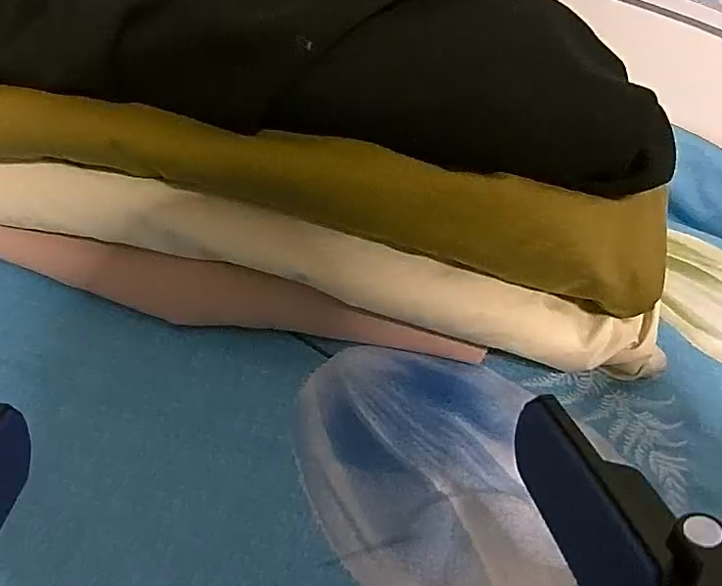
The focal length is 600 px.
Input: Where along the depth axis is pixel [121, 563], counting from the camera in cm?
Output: It's about 17.6 cm away.
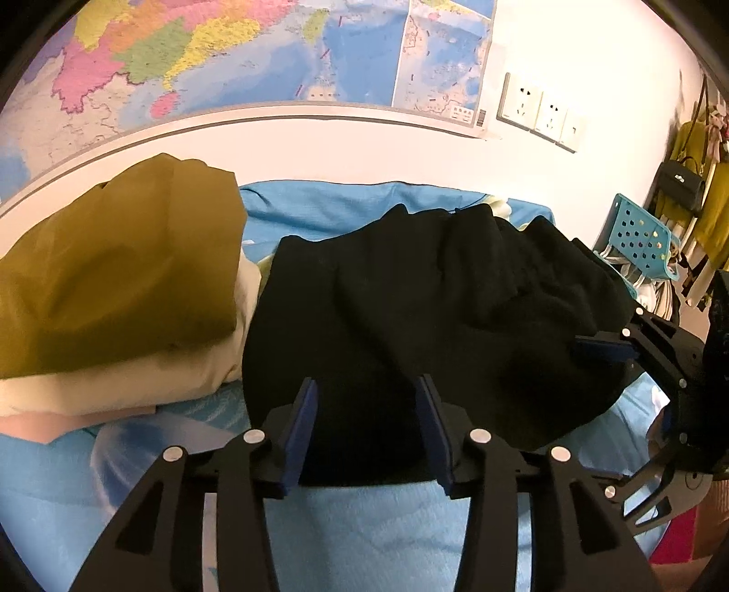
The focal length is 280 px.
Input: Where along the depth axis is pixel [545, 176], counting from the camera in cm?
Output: It's about 40.8 cm away.
